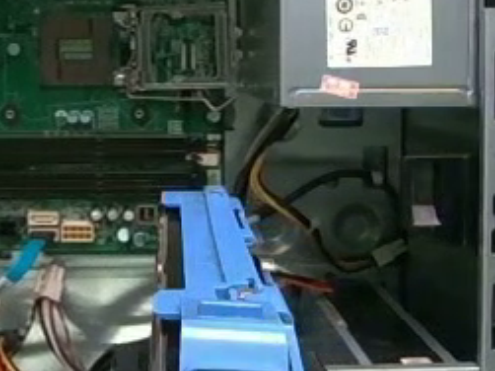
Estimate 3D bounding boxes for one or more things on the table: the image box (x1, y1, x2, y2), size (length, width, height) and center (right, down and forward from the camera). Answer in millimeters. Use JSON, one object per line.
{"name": "metal part", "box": [116, 2, 233, 93], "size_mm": [63, 47, 35], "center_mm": [-42, -78, 438]}

